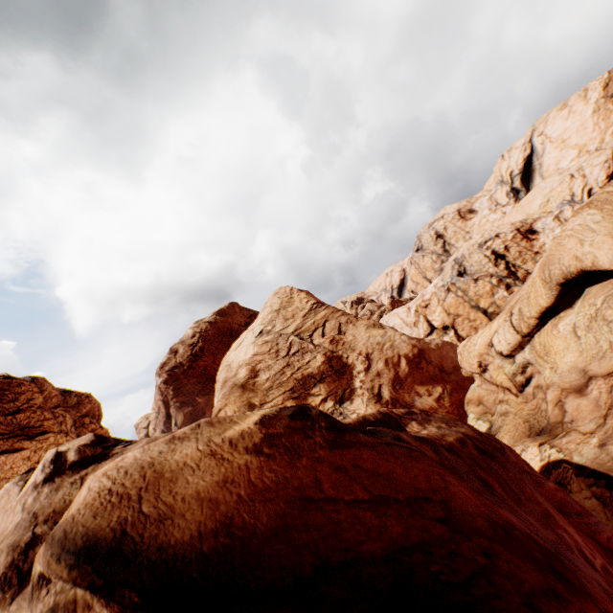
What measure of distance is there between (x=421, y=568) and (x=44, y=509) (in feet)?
23.7

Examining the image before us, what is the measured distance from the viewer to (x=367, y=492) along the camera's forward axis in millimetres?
4438

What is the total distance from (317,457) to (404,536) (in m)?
1.51

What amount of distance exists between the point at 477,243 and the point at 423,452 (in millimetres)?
48894

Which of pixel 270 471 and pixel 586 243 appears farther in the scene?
pixel 586 243

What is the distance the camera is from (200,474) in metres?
4.32

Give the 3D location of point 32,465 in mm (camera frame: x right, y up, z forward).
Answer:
(-19347, -11244, 21609)

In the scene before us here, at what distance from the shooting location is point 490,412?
21625 mm

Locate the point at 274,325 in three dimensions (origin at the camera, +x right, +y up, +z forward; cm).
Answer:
(-413, -240, 3941)

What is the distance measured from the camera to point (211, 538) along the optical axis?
3.69 metres

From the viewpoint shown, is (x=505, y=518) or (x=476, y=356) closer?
(x=505, y=518)

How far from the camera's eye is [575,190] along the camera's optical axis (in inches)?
1656

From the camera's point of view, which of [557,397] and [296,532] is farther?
[557,397]

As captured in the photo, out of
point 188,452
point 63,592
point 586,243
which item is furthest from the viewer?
point 586,243

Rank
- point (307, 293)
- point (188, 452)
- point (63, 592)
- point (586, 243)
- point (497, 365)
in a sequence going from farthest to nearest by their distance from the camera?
1. point (307, 293)
2. point (497, 365)
3. point (586, 243)
4. point (188, 452)
5. point (63, 592)

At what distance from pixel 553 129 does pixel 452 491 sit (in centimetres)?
8974

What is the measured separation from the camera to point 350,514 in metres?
4.09

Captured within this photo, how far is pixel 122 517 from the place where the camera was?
3.92 metres

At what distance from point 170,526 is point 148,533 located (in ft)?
0.81

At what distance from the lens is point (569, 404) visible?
14.0 metres

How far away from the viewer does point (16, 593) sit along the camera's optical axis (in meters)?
4.89

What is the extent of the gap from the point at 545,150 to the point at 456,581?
300 ft

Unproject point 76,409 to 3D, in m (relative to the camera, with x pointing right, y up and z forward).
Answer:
(-21.63, -9.67, 28.78)
